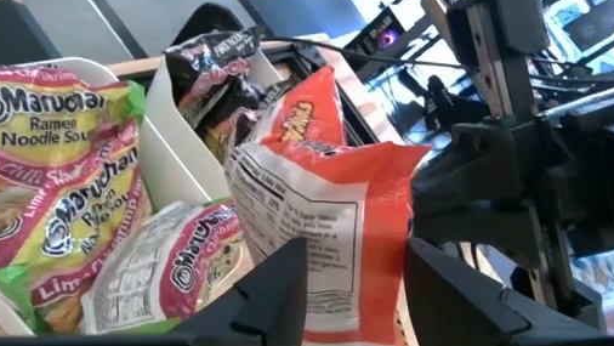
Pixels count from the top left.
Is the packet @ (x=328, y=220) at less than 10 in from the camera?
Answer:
yes
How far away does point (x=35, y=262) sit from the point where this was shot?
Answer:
Estimated at 7.7 in.
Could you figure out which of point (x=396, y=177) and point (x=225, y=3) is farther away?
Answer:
Point (x=225, y=3), it's more distant.
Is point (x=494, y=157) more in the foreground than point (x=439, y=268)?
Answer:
no
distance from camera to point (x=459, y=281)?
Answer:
Close to 3.0 in.
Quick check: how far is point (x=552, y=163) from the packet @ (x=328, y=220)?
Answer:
4.9 in or so.
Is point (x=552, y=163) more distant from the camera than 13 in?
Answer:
no
